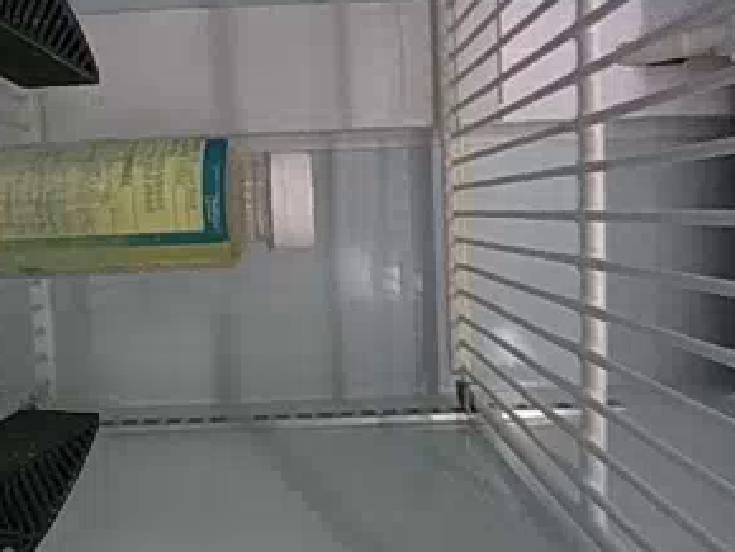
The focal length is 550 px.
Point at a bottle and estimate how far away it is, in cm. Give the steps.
Location: (100, 206)
Endpoints: (81, 143), (85, 272)
Size in pixels = √((85 - 81)² + (272 - 143)²) = 129 px
Real size ≈ 5.2 cm
Distance = focal length · real size / size in pixels = 550 · 5.2 / 129 = 22.2 cm
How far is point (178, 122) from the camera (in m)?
0.37
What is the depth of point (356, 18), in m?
0.37
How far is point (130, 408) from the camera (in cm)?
39.0
